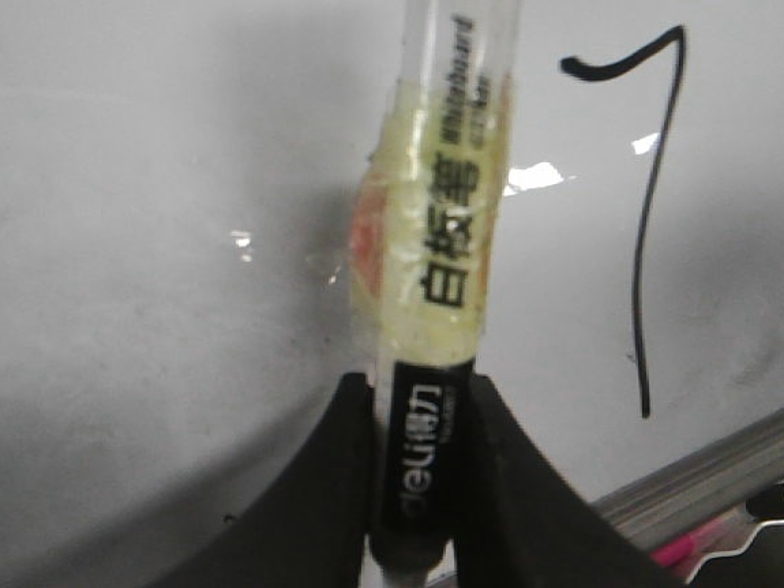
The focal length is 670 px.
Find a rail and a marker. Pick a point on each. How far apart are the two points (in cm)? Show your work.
Rail: pixel (745, 459), depth ≈ 20.4 cm
Marker: pixel (436, 233), depth ≈ 8.6 cm
Offset in the image plane ≈ 11.7 cm
Depth offset = 20.4 − 8.6 = 11.8 cm
Distance = √(offset in the image plane² + depth offset²) = √(11.7² + 11.8²) = 16.6 cm
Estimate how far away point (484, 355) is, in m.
0.159
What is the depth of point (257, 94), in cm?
12.9
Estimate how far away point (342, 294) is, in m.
0.140
